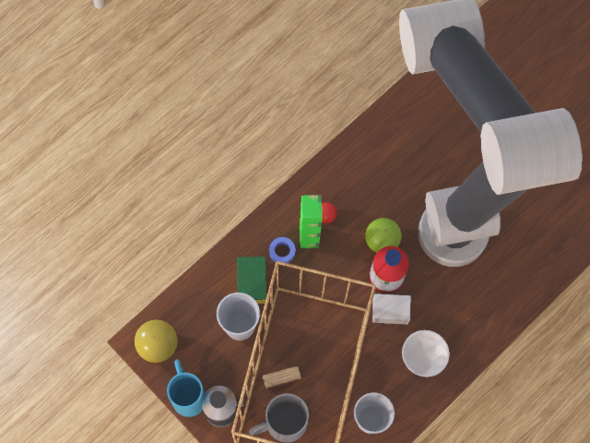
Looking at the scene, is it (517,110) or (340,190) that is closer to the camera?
(517,110)

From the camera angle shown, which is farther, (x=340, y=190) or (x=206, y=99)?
(x=206, y=99)

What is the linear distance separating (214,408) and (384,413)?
334 mm

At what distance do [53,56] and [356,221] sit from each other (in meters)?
1.397

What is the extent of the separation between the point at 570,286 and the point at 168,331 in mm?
1389

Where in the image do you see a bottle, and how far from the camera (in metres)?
(219, 406), 2.063 metres

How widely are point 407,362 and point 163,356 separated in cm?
47.3

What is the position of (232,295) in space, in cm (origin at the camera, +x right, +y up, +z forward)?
(-11.9, -14.2, 216.3)

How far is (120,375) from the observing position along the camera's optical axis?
304.4 centimetres

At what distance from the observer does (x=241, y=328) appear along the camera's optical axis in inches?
88.47

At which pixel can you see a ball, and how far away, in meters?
[328, 212], 2.284 meters

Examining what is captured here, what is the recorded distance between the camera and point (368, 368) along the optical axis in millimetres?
2230

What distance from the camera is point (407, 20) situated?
1.856 meters

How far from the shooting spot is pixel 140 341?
85.46 inches

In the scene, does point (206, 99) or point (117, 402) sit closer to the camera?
point (117, 402)

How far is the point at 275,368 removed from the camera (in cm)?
222.7

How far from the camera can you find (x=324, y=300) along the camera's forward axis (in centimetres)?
226.5

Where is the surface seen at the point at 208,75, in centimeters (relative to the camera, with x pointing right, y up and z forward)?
(-25.2, 42.8, 332.0)

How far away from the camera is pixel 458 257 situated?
2.266m
